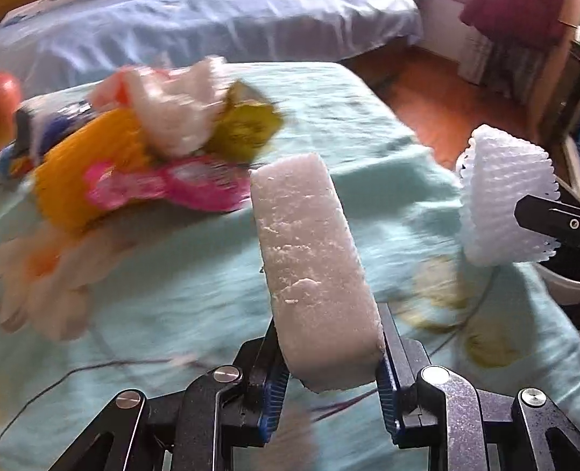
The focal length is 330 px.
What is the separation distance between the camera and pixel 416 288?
0.561ft

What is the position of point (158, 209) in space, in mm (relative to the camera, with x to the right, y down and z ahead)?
(-83, -16, 197)

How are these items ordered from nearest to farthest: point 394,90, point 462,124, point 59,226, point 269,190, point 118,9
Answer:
point 269,190 → point 59,226 → point 118,9 → point 462,124 → point 394,90

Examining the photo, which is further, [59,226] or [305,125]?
[305,125]

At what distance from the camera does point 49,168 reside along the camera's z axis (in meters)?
0.156

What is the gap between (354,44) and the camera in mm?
1011

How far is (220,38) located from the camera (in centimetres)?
56.0

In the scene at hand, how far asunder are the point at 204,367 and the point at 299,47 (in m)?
0.847

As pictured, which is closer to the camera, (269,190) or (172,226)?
(269,190)

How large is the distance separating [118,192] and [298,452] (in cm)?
14.8

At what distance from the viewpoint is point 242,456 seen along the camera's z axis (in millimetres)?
110

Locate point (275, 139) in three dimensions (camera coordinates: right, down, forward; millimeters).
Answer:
(-13, -78, 263)

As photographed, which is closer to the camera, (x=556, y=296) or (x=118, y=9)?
(x=556, y=296)

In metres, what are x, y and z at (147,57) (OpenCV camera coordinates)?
(-0.242, -0.285, 0.453)

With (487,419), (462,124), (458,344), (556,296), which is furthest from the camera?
(462,124)

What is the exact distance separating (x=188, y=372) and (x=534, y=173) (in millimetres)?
206

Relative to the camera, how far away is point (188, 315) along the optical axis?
6.02 inches

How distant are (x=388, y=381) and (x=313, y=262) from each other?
0.040 m

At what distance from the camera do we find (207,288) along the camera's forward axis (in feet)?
0.539

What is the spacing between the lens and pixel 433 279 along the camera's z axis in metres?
0.175

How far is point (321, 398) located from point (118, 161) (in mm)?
160

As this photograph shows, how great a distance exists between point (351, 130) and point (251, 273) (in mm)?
173

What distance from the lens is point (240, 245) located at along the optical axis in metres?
0.184
